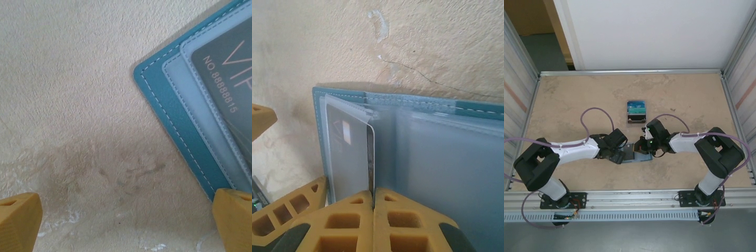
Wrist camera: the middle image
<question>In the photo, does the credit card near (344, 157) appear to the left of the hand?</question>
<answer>yes</answer>
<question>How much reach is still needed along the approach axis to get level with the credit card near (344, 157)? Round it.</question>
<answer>0.04 meters</answer>
